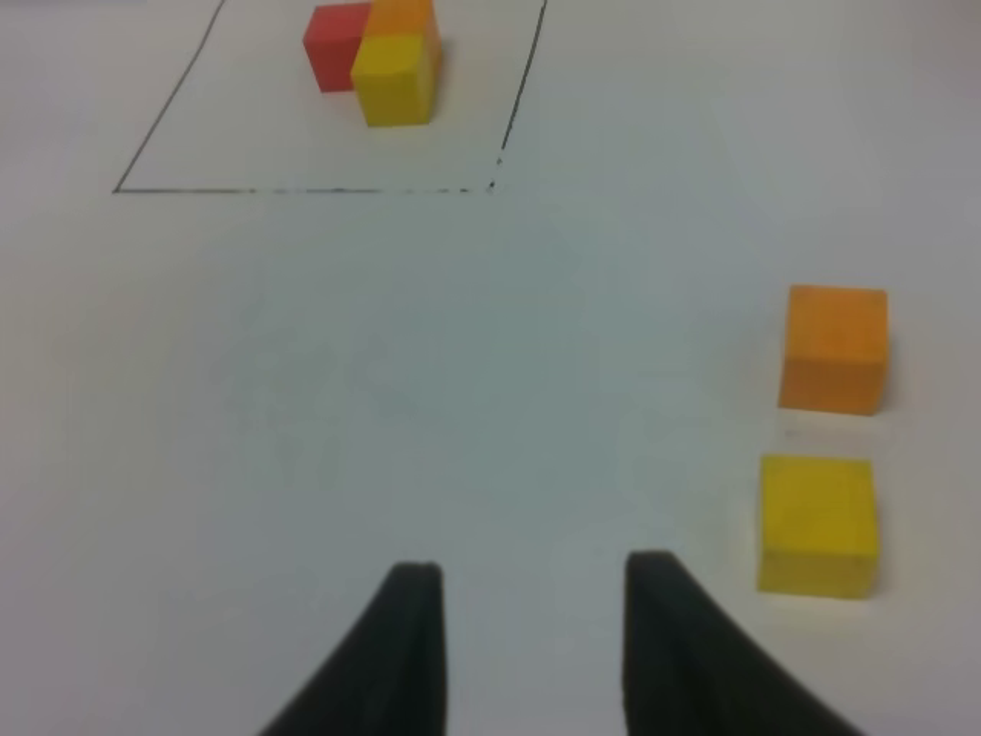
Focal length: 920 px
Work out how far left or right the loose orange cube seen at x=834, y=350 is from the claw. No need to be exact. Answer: Right by 14 cm.
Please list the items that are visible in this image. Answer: Red, orange and yellow cubes; black gripper fingers; pale surface; dark lines
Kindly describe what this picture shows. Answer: Two dark gripper fingers extend over a pale surface on which an orange cube and a yellow cube stand apart at the right, while red, orange and yellow cubes are grouped within dark lines at the upper left.
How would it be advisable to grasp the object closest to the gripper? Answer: By two opposite vertical sides
